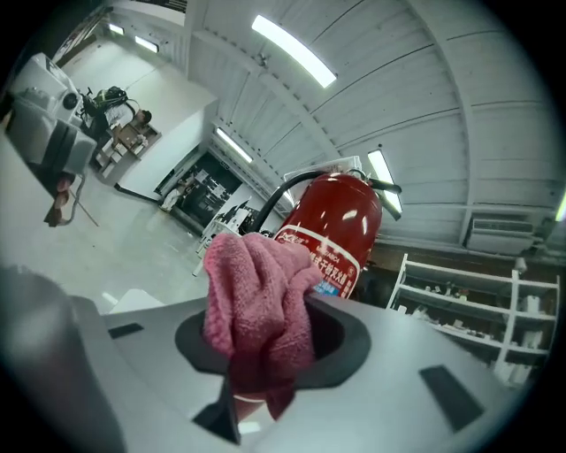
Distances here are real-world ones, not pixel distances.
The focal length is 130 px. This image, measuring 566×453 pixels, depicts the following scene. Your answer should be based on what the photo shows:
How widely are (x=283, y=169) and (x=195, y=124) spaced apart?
2.723 metres

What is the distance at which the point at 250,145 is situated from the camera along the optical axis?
140.70 inches

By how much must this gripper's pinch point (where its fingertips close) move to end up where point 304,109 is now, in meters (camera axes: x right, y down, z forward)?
(0.418, -2.042, 1.736)

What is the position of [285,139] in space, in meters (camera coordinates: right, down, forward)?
(0.104, -1.973, 2.749)

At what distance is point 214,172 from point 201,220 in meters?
2.001

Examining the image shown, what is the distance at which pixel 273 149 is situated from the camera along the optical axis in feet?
10.566

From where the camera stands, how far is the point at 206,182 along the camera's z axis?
186.34 inches

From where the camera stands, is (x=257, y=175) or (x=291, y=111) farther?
(x=257, y=175)

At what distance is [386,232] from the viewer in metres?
3.171

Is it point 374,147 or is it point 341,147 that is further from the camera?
point 341,147

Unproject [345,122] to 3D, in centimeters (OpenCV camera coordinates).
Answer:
(103.0, -164.1, 169.6)

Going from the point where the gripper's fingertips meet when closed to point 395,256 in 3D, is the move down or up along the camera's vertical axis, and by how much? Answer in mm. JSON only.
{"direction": "down", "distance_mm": 690}

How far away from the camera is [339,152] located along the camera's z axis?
2255 millimetres

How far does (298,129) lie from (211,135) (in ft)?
11.269

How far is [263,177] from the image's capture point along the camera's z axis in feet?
15.633

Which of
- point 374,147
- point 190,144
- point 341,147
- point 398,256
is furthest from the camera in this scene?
point 190,144

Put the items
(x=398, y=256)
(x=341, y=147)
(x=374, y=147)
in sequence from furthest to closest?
(x=398, y=256), (x=341, y=147), (x=374, y=147)

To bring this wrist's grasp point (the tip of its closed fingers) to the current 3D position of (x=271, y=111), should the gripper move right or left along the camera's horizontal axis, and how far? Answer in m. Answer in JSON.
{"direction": "left", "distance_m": 0.189}

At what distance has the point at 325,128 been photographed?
6.514 feet

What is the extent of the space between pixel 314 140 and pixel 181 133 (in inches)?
123.63

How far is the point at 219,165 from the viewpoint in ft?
15.910

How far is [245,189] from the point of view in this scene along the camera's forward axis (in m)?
5.103

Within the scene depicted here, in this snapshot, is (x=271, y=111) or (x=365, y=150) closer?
(x=365, y=150)

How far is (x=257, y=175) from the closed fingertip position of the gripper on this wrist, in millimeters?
5017

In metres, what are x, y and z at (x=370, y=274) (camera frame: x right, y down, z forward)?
(1.947, 1.062, 2.468)

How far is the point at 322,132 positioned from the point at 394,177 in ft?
5.071

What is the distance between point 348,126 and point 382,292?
3.053 m
